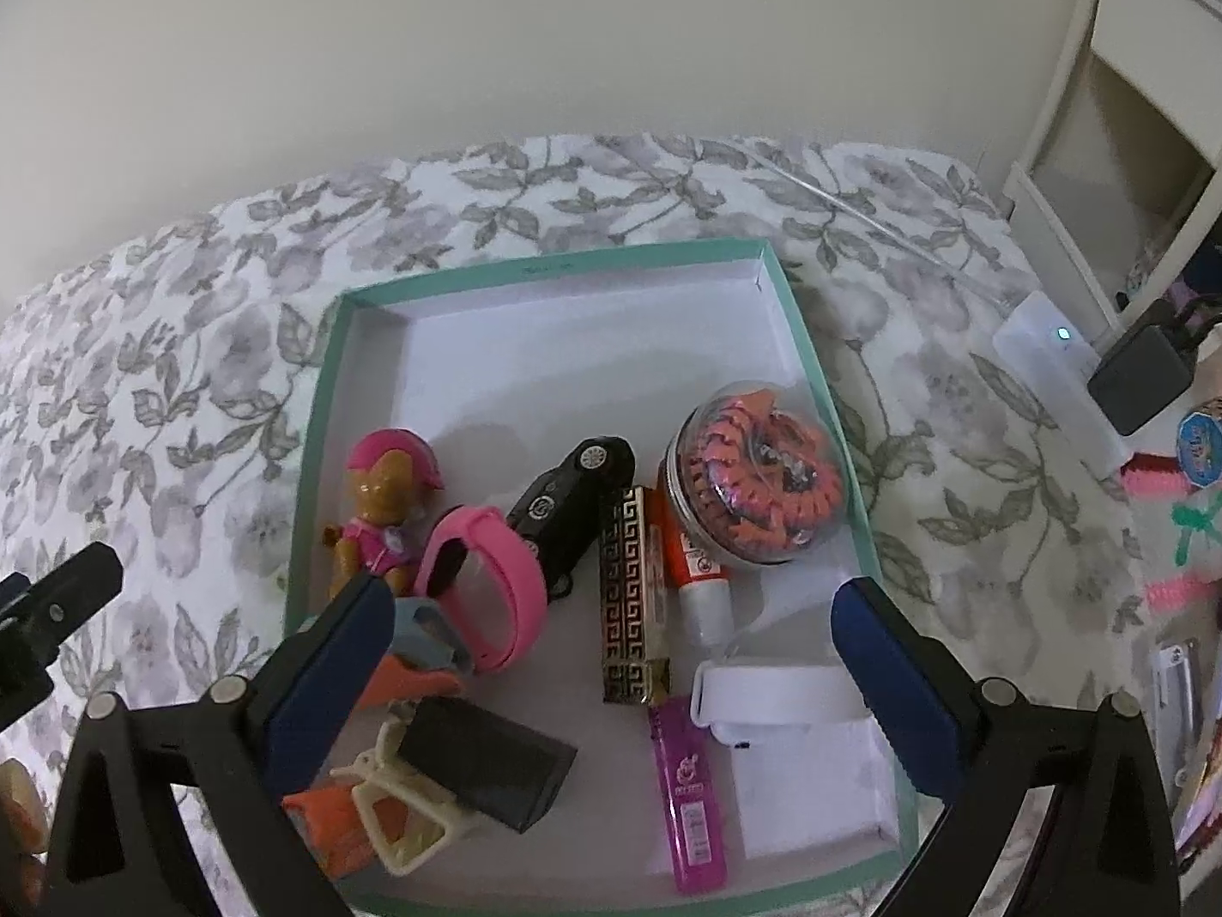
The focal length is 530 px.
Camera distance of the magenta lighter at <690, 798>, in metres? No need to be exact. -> 0.15 metres.
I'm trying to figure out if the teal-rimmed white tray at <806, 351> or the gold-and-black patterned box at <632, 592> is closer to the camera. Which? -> The gold-and-black patterned box.
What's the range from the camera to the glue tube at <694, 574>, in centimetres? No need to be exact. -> 19 centimetres.
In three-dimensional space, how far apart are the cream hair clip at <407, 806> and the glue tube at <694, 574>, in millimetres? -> 132 millimetres.
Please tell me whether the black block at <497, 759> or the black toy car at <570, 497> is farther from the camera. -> The black toy car.
